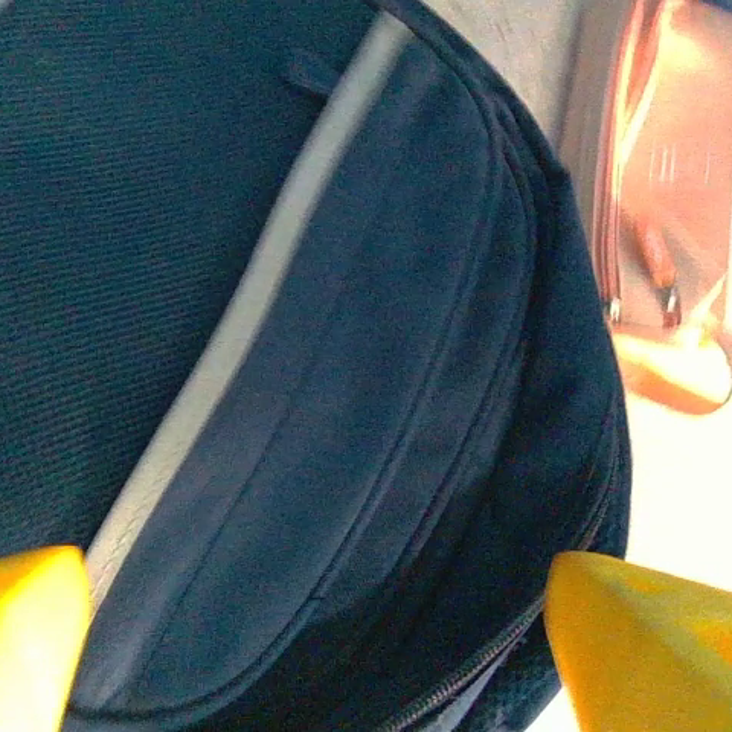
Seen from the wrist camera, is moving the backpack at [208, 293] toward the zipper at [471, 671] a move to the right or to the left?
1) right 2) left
1
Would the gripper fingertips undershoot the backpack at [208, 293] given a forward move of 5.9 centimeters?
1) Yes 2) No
1
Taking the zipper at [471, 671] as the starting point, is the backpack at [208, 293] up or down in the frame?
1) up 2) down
1
